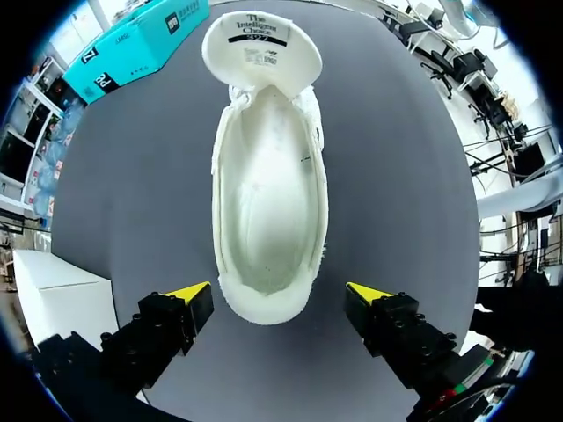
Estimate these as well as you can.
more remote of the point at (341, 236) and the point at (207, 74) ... point at (207, 74)
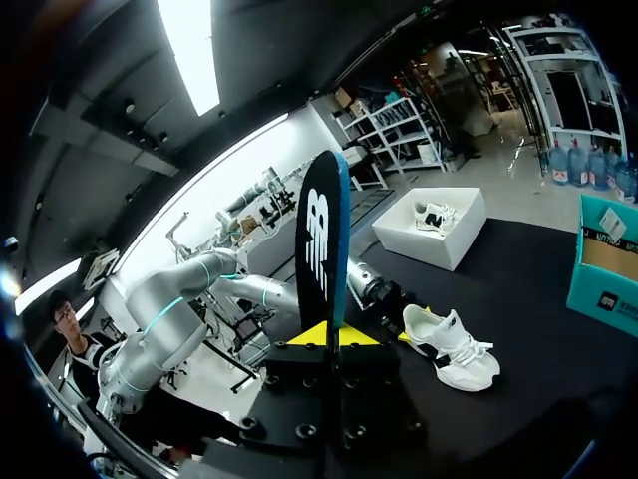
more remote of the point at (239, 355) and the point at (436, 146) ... point at (436, 146)
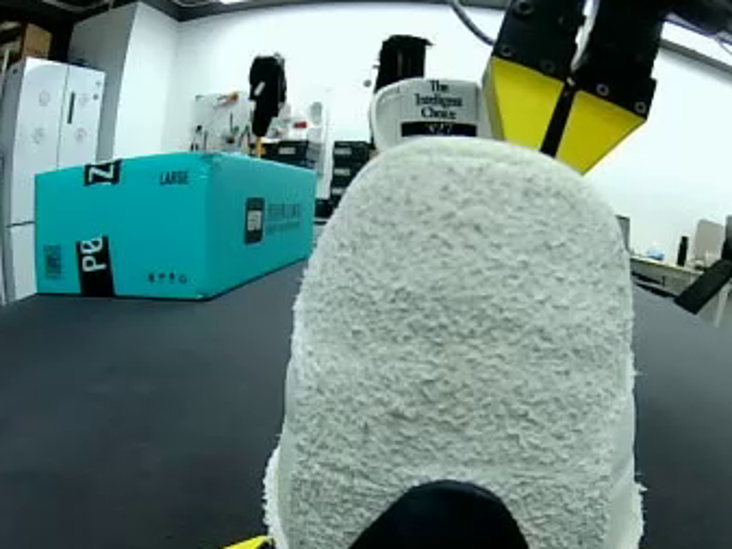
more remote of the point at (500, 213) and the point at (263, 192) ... point at (263, 192)
